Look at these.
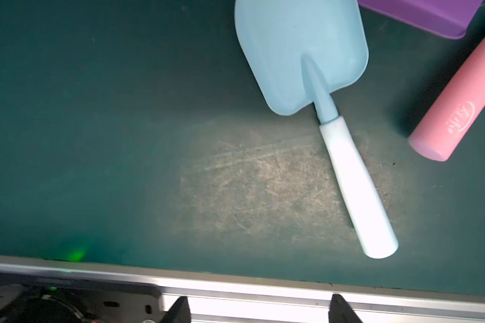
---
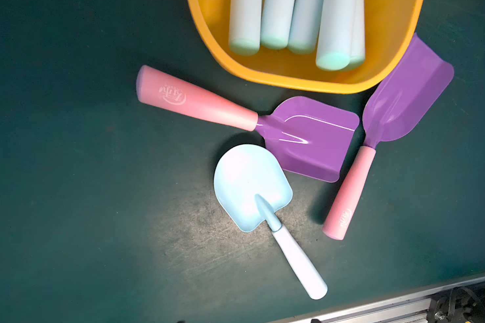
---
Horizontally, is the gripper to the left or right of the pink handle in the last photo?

right

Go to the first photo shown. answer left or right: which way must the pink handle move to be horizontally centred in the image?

left

